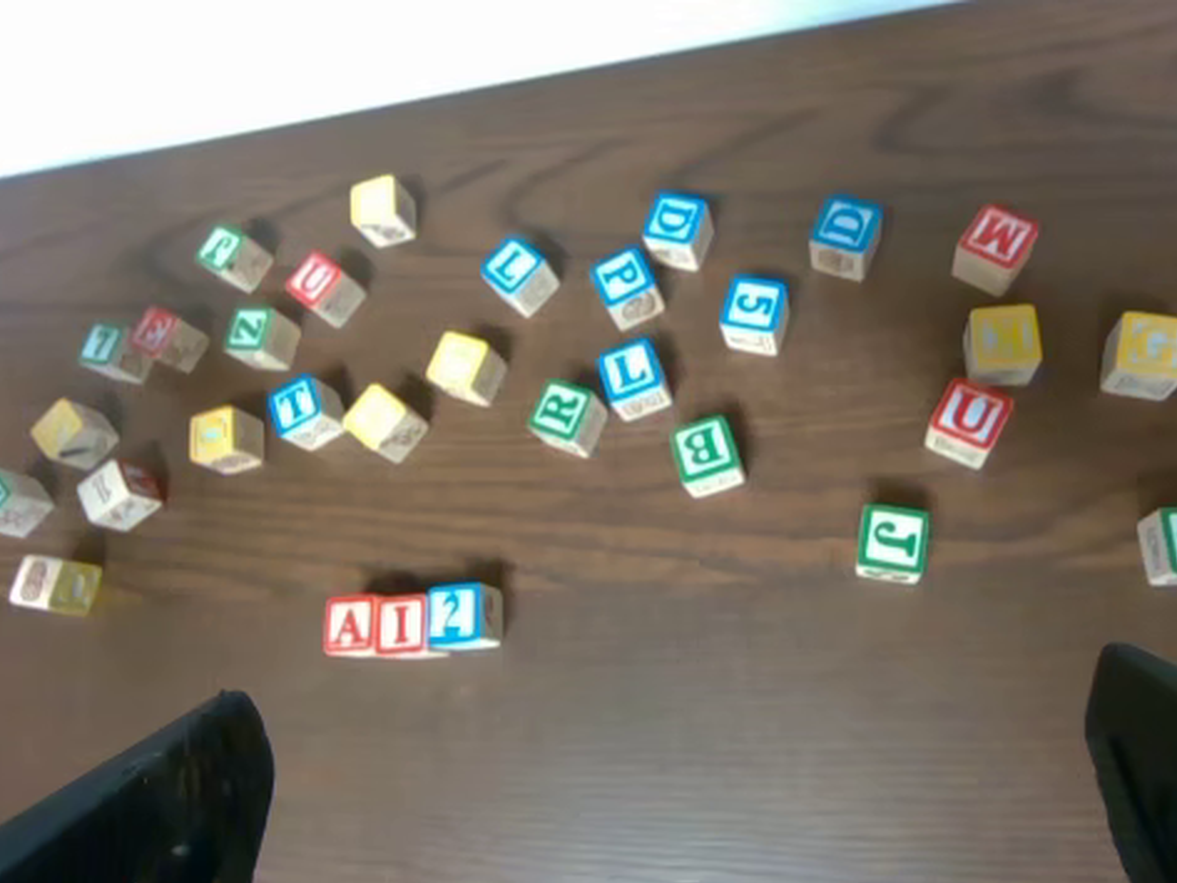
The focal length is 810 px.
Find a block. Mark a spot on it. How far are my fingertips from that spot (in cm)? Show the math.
Where the fingertips would meet: at (649, 739), depth ≈ 9.5 cm
Block: at (1148, 339), depth ≈ 37.8 cm
Forward = object depth − fingertip depth = 37.8 − 9.5 = 28.3 cm
Right of the fingertips ≈ 23.5 cm
Down from the fingertips ≈ -8.4 cm
Total distance = √(forward² + right² + down²) = √(28.3² + 23.5² + (-8.4)²) = 37.7 cm
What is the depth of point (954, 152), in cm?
46.5
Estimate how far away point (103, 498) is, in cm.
48.9
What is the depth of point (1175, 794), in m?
0.080
